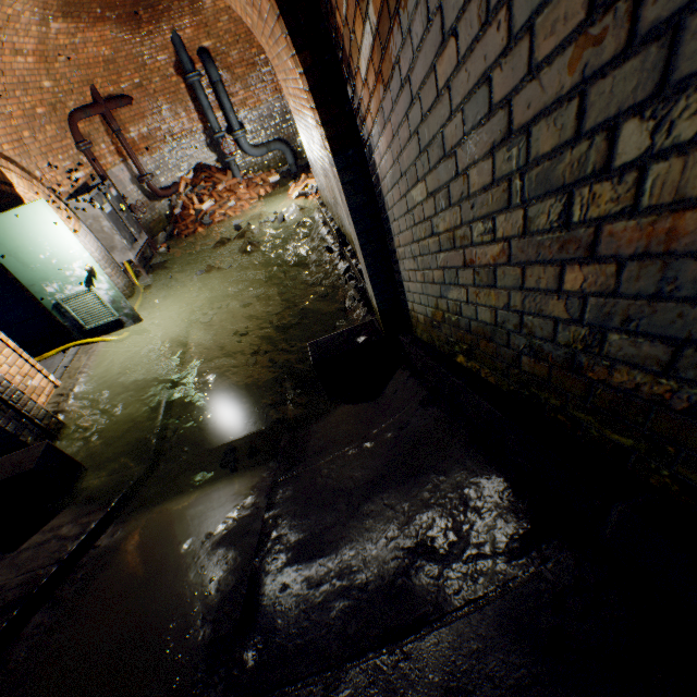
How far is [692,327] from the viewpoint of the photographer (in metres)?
0.61

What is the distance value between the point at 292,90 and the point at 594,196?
5.43 m

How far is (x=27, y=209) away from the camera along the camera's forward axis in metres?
4.66

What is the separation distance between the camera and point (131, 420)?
455 cm

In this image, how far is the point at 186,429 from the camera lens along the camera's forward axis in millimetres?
4363

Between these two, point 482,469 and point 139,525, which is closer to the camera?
point 482,469

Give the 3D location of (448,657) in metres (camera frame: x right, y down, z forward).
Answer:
(0.29, 0.91, 1.03)

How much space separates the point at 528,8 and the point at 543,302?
0.66m

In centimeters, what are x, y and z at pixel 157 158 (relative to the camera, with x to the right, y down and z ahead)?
(-500, -498, 912)

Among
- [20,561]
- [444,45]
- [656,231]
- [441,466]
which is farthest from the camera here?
[20,561]

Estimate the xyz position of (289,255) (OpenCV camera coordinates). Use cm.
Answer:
(-115, -181, 677)

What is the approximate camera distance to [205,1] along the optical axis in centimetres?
783

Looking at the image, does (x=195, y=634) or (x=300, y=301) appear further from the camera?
(x=300, y=301)

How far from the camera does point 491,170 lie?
1018mm

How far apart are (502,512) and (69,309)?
22.0 ft

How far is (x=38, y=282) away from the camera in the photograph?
5230mm

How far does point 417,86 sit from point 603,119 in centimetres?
84

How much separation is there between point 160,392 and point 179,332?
4.89ft

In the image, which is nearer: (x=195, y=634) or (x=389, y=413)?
(x=195, y=634)

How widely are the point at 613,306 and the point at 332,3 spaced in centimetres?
193

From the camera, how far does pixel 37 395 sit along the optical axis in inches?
185

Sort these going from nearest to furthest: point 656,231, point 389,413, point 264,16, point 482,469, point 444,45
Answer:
point 656,231 → point 444,45 → point 482,469 → point 389,413 → point 264,16

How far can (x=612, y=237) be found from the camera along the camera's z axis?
2.31 feet
